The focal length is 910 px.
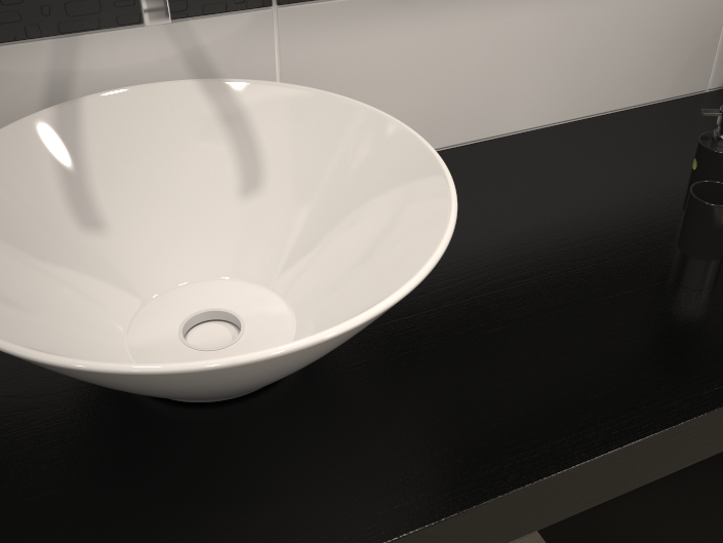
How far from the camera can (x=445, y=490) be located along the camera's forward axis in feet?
3.04

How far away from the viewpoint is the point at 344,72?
1338 mm

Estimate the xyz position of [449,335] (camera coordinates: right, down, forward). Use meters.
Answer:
(0.11, 0.08, 1.12)

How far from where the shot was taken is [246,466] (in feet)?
3.13

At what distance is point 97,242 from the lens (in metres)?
1.12

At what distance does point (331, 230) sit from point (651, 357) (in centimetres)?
42

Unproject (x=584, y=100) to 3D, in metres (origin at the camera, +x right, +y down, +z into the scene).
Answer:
(0.39, -0.30, 1.57)

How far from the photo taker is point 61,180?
1110 mm

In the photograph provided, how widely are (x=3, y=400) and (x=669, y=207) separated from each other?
0.95 m

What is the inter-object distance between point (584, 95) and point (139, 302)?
86 centimetres

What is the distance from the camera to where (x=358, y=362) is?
3.54 ft

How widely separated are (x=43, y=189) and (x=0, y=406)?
0.83ft

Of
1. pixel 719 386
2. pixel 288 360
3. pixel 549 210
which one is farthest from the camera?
pixel 549 210

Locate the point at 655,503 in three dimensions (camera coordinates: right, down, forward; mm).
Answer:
(484, 381, 1481)

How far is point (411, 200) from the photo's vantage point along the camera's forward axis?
1037 millimetres

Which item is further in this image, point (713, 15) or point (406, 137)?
point (713, 15)

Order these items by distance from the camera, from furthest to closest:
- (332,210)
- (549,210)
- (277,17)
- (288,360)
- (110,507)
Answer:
(549,210) → (277,17) → (332,210) → (110,507) → (288,360)

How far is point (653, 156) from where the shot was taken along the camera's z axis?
148 centimetres

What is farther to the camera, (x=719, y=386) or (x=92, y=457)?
(x=719, y=386)

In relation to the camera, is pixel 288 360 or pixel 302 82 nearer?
pixel 288 360

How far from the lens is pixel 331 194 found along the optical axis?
1.14m

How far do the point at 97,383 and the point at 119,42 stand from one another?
1.72 feet

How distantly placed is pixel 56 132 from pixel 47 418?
35 centimetres
